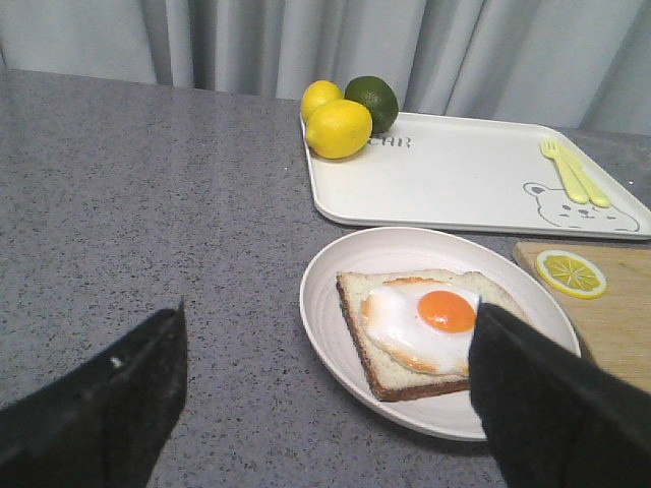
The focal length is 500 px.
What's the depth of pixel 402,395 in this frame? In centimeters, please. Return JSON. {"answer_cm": 31.0}
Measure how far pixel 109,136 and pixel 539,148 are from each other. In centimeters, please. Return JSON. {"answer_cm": 54.4}
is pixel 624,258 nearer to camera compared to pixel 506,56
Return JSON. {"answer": true}
